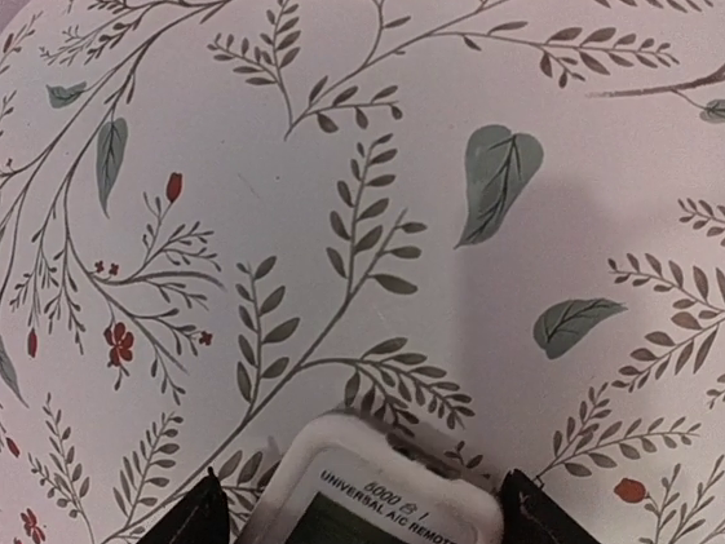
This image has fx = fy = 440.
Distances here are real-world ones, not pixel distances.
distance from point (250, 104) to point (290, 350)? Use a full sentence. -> The actual distance between point (250, 104) and point (290, 350) is close to 6.9 cm.
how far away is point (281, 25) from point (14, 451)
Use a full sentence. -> Taking depth into account, point (14, 451) and point (281, 25) are 18.9 cm apart.
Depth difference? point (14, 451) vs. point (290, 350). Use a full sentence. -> Point (14, 451) sits deeper in the scene than point (290, 350), by 2.2 cm.
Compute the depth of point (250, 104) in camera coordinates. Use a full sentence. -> From the viewpoint of this photo, point (250, 104) is 11.5 cm away.
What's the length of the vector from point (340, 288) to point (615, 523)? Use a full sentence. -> A string stretched from point (340, 288) to point (615, 523) would measure 9.6 cm.
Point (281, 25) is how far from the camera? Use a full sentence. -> The camera is separated from point (281, 25) by 11.6 cm.
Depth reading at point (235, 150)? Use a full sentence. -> In this image, the depth of point (235, 150) is roughly 11.5 cm.
